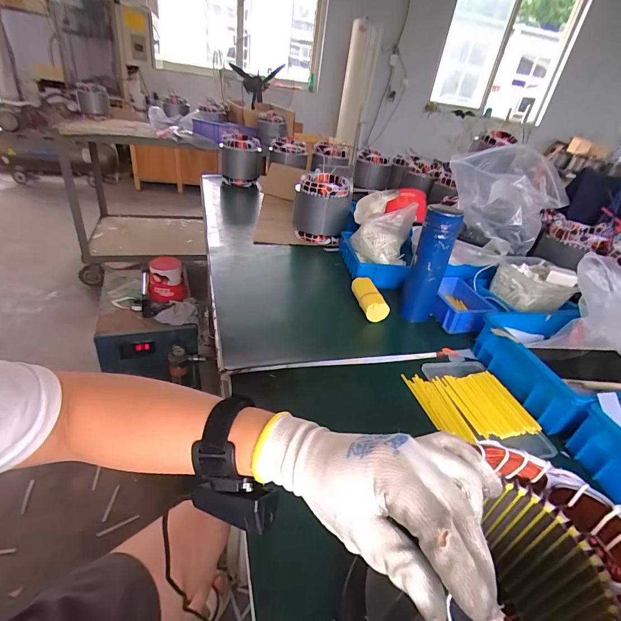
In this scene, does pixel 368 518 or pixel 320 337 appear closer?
pixel 368 518

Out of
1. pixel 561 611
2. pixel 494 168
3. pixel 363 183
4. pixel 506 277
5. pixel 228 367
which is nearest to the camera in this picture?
pixel 561 611

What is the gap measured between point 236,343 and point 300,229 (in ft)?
1.89

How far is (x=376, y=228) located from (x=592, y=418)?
0.55m

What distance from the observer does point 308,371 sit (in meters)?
0.56

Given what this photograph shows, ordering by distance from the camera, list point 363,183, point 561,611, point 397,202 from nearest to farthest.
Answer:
point 561,611 → point 397,202 → point 363,183

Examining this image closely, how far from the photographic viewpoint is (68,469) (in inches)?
44.93

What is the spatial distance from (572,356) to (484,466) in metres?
0.46

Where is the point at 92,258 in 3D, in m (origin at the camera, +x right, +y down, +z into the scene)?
(-1.237, -0.294, 2.018)

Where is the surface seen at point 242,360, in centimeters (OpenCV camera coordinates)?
(-10.4, 7.6, 54.3)

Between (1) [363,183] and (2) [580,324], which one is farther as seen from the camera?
(1) [363,183]

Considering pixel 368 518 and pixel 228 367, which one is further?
pixel 228 367

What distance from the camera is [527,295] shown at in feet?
2.27

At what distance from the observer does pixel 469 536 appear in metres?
0.20

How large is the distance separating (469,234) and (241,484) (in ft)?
2.48

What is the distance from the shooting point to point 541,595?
0.25m

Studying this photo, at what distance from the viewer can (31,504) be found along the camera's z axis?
1069 millimetres

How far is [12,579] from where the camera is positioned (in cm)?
92.7

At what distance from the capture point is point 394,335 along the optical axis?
660mm

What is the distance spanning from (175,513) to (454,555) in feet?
1.83

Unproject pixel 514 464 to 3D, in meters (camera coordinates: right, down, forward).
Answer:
(0.152, 0.114, 0.264)

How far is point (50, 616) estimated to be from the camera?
0.41 m

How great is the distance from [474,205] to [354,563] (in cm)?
74.6
